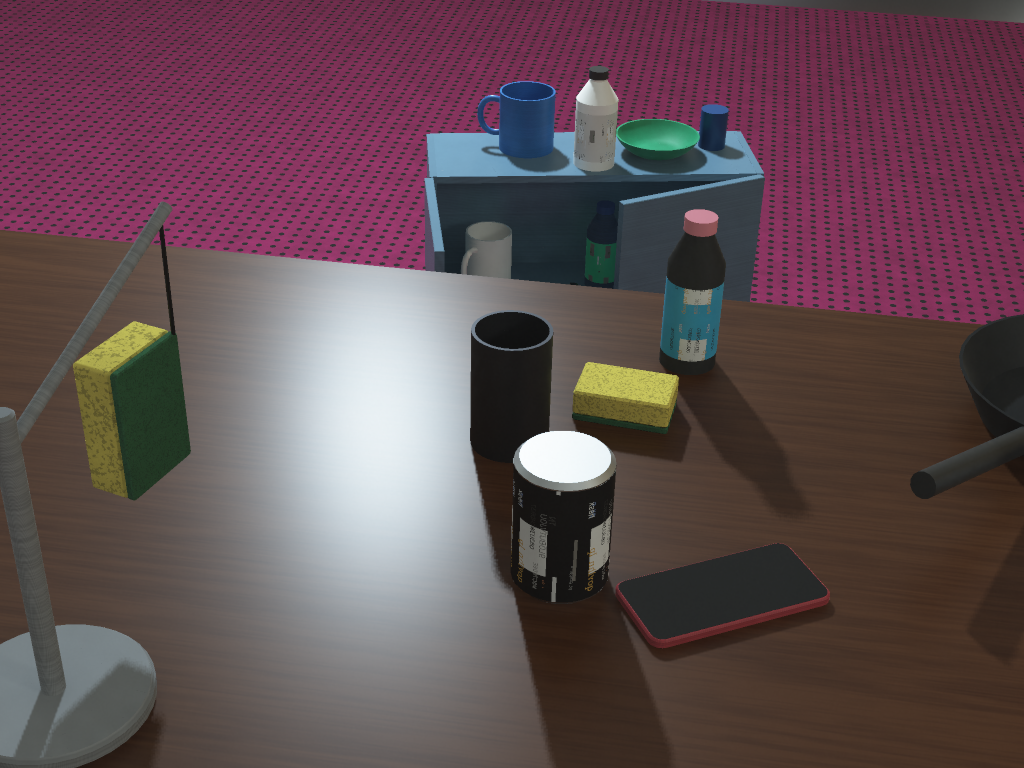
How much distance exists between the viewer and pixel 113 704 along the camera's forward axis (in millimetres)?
950

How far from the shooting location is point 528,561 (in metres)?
1.053

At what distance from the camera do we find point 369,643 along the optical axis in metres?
1.026

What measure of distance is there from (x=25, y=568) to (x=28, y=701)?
109 millimetres

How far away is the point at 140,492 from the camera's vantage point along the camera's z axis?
1.003 meters

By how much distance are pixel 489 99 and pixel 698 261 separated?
1.086 metres

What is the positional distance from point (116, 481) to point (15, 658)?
0.137 meters

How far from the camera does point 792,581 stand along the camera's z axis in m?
1.083

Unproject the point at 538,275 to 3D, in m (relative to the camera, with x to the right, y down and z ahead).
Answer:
(0.046, -0.186, 2.481)

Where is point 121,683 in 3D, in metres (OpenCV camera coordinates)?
(-0.261, 0.200, 0.966)

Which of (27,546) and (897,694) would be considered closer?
(27,546)

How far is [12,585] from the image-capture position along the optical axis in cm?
107.1

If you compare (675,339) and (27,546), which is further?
(675,339)

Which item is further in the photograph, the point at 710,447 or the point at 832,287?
the point at 832,287

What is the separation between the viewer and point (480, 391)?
1197mm

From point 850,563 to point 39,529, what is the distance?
2.073 feet

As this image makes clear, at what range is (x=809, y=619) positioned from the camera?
3.473 ft
